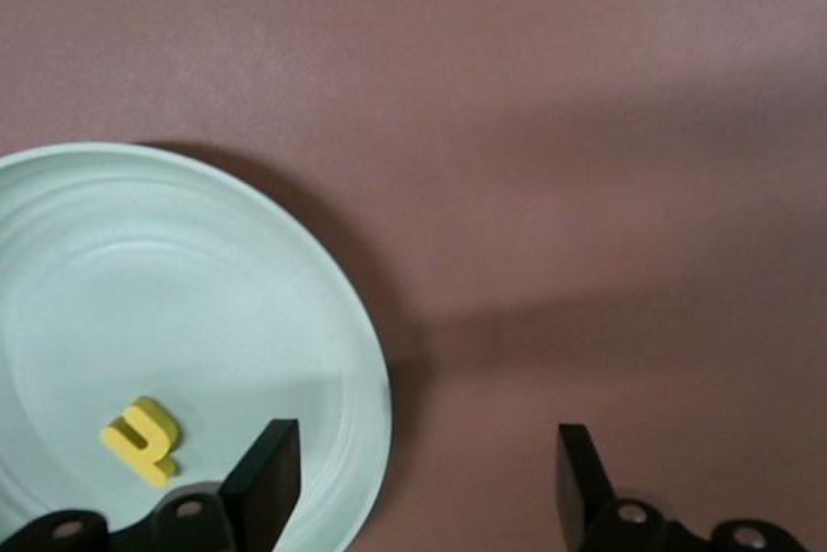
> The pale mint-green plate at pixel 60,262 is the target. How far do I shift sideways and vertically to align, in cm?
15.0 left; 4.7 up
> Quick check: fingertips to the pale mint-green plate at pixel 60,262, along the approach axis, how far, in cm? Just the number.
7.4
